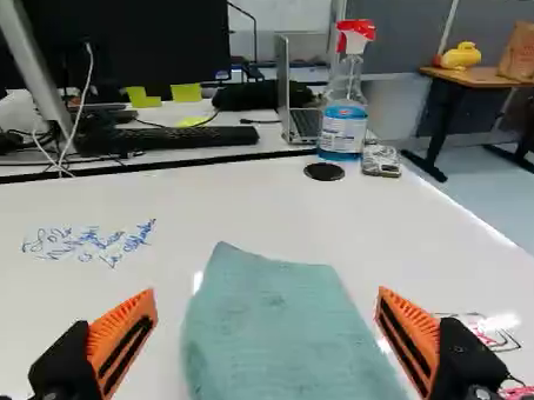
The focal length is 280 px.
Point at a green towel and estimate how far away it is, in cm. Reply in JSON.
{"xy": [294, 388], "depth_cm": 23.8}
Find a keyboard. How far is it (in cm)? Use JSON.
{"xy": [307, 120], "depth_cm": 82.3}
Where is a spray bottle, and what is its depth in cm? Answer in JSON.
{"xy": [344, 111], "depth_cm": 59.7}
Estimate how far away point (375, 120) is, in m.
2.400
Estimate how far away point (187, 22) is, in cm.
54.0
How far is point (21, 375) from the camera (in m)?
0.248
